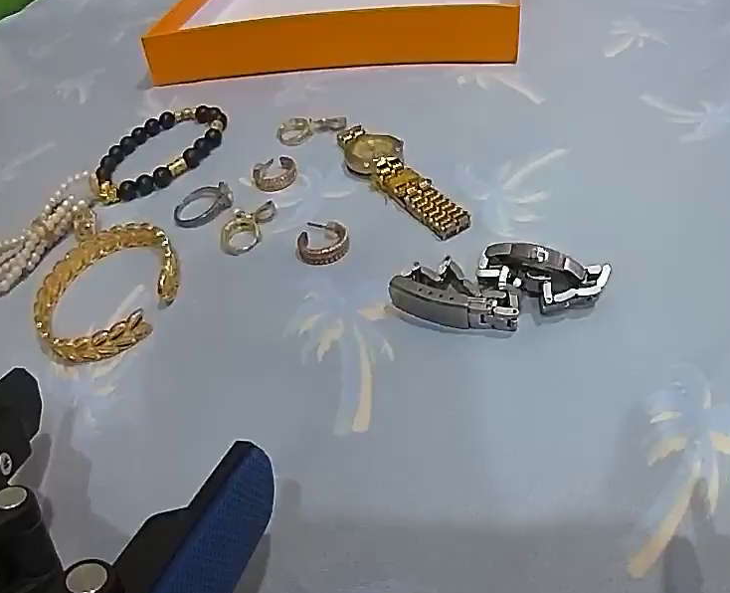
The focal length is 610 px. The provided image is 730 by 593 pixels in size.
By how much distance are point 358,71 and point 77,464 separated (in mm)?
226

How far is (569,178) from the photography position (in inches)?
8.47

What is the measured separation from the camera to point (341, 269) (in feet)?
0.658

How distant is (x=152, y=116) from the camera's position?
0.302m

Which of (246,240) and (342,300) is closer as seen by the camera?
(342,300)

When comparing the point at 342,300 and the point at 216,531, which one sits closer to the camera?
the point at 216,531

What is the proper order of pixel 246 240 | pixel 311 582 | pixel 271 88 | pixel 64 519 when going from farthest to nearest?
pixel 271 88 → pixel 246 240 → pixel 64 519 → pixel 311 582

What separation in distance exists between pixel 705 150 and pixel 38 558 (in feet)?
0.841

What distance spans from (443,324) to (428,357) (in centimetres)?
1.2

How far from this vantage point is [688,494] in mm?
127

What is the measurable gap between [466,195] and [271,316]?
0.082 metres

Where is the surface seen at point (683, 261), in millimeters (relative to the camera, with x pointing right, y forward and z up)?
(101, 178, 11)

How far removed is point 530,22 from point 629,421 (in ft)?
0.859

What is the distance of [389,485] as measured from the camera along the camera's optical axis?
14.5 centimetres

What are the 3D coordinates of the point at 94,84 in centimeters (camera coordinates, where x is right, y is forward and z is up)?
(-17.9, 35.3, 13.0)

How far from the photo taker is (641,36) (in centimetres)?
29.6

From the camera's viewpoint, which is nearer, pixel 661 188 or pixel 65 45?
pixel 661 188

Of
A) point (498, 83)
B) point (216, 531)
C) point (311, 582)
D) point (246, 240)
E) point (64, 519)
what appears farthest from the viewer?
point (498, 83)

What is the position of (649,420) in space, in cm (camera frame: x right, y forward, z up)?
(7.2, 14.3, -3.2)

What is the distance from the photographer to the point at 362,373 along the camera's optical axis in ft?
0.559

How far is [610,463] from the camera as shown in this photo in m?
0.138

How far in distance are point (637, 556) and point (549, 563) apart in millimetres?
20

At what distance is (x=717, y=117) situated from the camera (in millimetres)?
231
